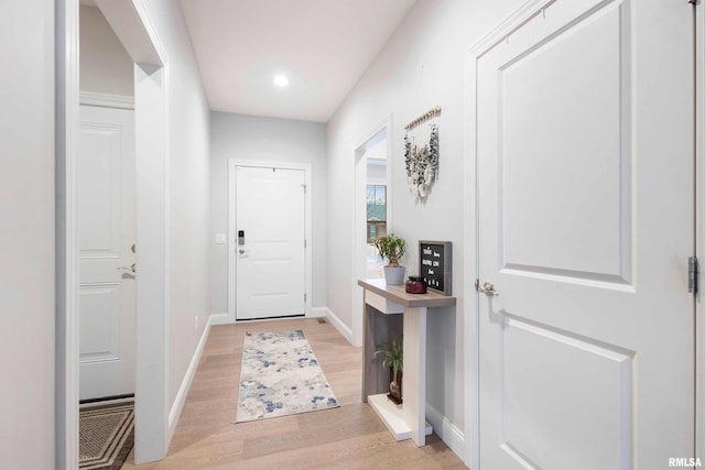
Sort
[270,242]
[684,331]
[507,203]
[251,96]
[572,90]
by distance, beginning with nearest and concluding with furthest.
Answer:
1. [684,331]
2. [572,90]
3. [507,203]
4. [251,96]
5. [270,242]

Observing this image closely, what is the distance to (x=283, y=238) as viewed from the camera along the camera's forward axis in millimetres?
4547

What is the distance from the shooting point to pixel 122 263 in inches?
92.6

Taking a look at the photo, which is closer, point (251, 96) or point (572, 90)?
point (572, 90)

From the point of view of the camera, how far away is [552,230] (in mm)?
1236

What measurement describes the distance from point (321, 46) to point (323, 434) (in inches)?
114

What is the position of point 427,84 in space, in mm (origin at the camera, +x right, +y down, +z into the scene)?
(471, -941, 2055)

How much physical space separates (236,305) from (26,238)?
3.89m

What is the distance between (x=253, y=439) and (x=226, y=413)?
0.38 m

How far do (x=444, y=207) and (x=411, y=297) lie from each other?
55 centimetres

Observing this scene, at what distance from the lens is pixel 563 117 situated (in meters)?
1.18

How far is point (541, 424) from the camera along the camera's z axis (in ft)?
4.15

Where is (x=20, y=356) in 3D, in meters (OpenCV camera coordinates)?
(-0.66, 0.24, 0.66)

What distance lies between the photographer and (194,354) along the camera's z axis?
2785 mm

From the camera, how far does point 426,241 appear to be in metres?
2.04

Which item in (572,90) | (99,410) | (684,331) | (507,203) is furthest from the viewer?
(99,410)

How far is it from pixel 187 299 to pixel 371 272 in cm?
287

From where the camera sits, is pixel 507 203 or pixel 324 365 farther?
pixel 324 365

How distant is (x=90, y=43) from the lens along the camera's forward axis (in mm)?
2244

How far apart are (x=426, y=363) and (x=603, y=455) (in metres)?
1.11

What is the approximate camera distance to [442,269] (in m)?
1.88

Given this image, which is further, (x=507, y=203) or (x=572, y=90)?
(x=507, y=203)

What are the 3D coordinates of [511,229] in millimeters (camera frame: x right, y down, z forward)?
(692, -24, 1433)
